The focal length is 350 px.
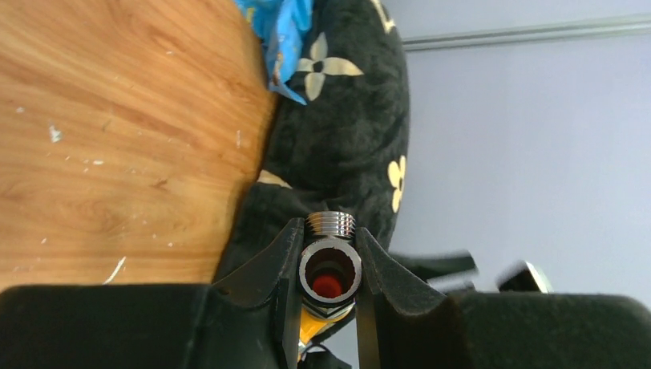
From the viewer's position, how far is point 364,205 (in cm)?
54.6

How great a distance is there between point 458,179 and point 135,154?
0.69 meters

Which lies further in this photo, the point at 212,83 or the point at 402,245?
the point at 402,245

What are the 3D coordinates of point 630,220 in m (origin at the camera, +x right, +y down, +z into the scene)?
(0.630, 0.074, 0.692)

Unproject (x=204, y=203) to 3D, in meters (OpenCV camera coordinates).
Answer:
(-0.159, 0.025, 0.454)

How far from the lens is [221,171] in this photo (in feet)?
1.59

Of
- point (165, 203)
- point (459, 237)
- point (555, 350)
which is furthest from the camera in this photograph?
point (459, 237)

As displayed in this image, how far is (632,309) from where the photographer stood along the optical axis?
0.110ft

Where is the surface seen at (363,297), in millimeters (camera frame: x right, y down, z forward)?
(11, 32, 98)

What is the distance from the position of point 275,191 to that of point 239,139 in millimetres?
94

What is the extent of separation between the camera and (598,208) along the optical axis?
0.71m

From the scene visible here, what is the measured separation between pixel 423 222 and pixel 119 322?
0.84 meters

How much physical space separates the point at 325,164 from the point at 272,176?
0.09 meters

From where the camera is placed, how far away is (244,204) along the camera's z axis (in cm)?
50.4

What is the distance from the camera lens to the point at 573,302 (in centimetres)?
3.4

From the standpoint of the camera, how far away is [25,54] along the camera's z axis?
0.868 feet

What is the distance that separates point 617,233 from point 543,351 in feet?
2.92

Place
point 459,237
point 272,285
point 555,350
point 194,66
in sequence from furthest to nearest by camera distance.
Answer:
point 459,237 > point 194,66 > point 272,285 > point 555,350

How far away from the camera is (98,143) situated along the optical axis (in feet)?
1.04

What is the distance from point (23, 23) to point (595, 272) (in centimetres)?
94.8

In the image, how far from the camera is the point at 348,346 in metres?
0.84

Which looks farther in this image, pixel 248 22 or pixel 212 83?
pixel 248 22
